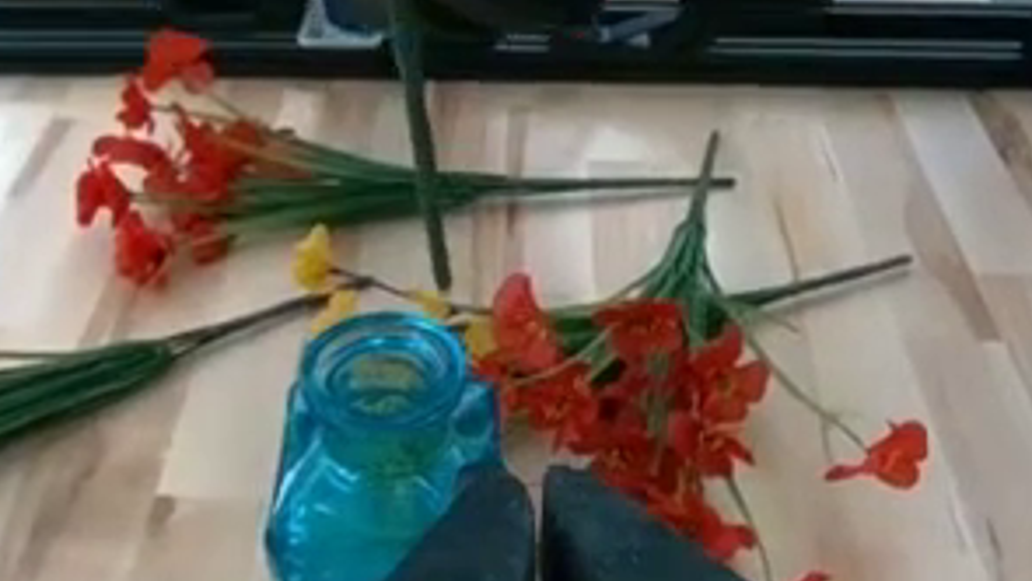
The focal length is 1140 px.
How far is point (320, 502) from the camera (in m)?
0.315
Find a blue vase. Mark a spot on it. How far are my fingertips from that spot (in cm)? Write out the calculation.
Where the fingertips would meet: pixel (538, 513), depth: about 11.0 cm
Blue vase: pixel (369, 463), depth: about 31.0 cm
Forward = object depth - fingertip depth = 31.0 - 11.0 = 20.0 cm
Right of the fingertips: about -2.8 cm
Down from the fingertips: about 2.1 cm
Straight-line distance = sqrt(forward^2 + right^2 + down^2) = sqrt(20.0^2 + (-2.8)^2 + 2.1^2) = 20.3 cm
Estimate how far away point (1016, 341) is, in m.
0.497
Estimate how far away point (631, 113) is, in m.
0.648
